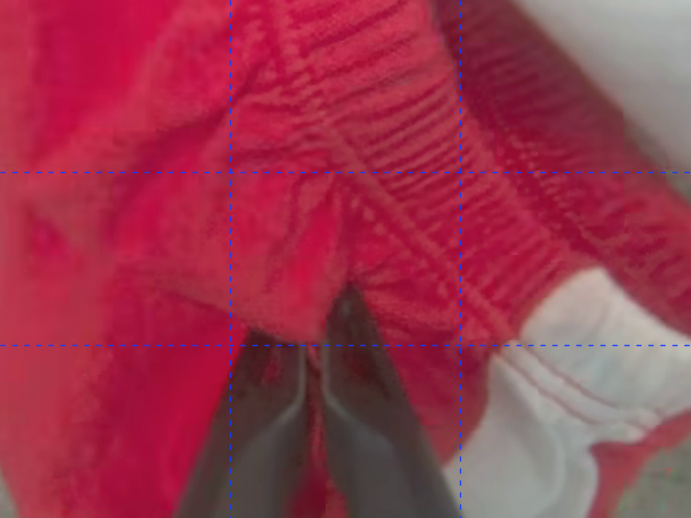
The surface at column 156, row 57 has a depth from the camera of eight centimetres.
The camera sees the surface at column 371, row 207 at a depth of eight centimetres.
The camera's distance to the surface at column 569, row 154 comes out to nine centimetres.
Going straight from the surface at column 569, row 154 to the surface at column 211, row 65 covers five centimetres.
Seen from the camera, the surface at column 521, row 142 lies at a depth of nine centimetres.
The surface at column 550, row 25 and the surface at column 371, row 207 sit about three centimetres from each other.
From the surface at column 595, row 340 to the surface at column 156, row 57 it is six centimetres.
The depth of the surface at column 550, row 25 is seven centimetres.
